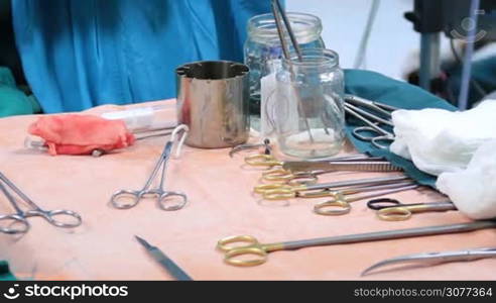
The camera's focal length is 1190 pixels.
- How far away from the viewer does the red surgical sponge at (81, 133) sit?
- 120.8 cm
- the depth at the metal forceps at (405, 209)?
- 105.2 cm
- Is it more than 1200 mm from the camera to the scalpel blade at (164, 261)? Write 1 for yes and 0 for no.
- 0
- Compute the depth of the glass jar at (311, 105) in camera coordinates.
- 120.5 cm
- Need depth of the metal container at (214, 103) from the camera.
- 119.7 cm
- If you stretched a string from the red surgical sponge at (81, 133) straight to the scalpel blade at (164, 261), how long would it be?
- 28.0 cm
